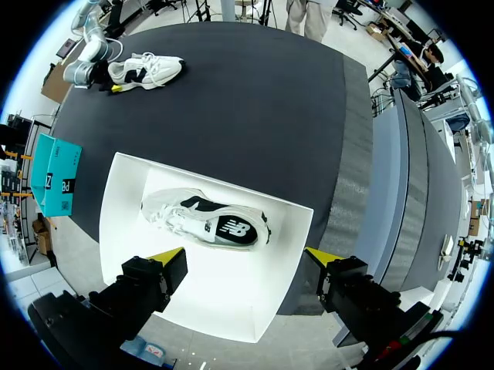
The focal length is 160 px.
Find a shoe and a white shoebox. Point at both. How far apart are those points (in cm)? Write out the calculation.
Shoe: at (182, 211), depth ≈ 29.0 cm
White shoebox: at (228, 297), depth ≈ 36.2 cm
Difference across the image ≈ 25.5 cm
Depth difference = 36.2 − 29.0 = 7.2 cm
Straight-line distance = √(difference across the image² + depth difference²) = √(25.5² + 7.2²) = 26.5 cm
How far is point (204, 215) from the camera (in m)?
0.286
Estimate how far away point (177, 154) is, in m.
0.382
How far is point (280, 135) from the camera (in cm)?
38.7
